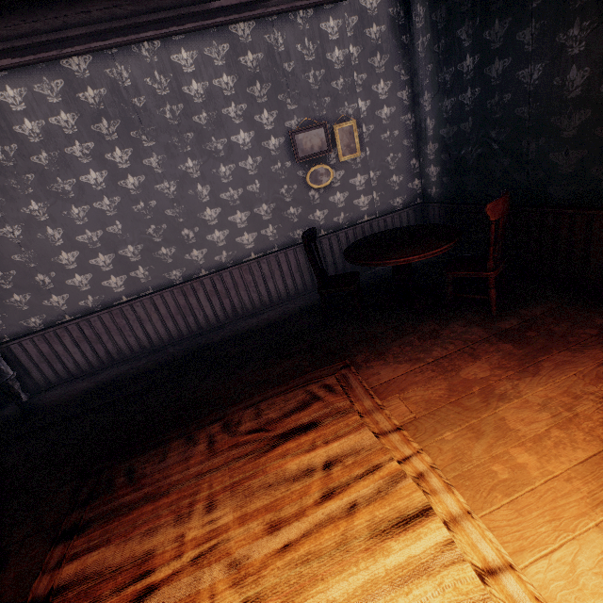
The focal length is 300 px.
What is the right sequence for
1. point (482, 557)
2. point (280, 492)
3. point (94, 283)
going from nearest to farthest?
point (482, 557), point (280, 492), point (94, 283)

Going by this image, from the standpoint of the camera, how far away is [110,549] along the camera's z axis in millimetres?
1990

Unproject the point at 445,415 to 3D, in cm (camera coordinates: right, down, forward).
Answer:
(109, 86, 229)

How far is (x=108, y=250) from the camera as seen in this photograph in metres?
4.20

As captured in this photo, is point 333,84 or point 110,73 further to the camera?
point 333,84

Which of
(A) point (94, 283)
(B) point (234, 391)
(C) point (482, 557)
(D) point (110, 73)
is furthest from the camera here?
(A) point (94, 283)

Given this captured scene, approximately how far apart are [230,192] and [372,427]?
365 centimetres

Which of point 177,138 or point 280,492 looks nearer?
point 280,492

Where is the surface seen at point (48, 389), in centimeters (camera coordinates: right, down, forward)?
(-376, 131, 448)

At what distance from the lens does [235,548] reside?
1.79 meters

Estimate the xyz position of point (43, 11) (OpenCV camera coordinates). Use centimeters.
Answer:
(-254, -285, 297)

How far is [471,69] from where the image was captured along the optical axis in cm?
362

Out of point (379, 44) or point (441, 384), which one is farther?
point (379, 44)

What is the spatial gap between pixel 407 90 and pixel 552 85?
7.21 feet

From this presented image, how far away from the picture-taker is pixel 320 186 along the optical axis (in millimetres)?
4680

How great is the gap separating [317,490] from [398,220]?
4472 millimetres

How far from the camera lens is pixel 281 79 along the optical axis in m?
4.11

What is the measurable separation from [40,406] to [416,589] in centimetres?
488

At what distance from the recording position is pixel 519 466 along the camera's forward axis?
1828 millimetres

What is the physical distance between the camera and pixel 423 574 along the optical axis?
1.46m

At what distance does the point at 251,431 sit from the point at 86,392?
2916 mm

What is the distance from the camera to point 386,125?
15.4 ft

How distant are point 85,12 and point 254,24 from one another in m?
1.87
